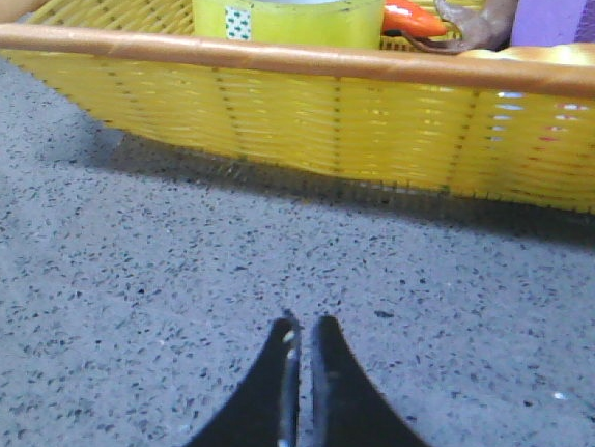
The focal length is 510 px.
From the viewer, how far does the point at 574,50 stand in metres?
0.238

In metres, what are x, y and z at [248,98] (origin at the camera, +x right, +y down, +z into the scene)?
(-0.019, -0.047, 0.191)

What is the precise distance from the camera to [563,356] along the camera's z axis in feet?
0.537

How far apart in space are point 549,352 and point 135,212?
16.7cm

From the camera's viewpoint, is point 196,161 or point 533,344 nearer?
point 533,344

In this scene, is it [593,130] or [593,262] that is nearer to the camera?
[593,130]

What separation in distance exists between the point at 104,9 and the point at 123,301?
0.620ft

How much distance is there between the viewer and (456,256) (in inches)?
7.83

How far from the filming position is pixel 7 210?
0.220 meters

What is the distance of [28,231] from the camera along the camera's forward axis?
0.209 meters

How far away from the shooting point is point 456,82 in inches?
6.19

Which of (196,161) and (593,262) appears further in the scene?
(196,161)

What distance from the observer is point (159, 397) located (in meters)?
0.152

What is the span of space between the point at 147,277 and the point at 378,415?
133 millimetres

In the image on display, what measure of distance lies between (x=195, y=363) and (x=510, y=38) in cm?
29.9

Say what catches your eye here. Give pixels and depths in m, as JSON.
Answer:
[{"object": "purple block", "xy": [571, 8], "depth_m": 0.274}, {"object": "orange carrot", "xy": [411, 20], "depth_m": 0.335}]

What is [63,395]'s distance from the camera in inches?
6.01

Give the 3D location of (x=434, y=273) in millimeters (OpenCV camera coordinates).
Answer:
(52, 19, 192)
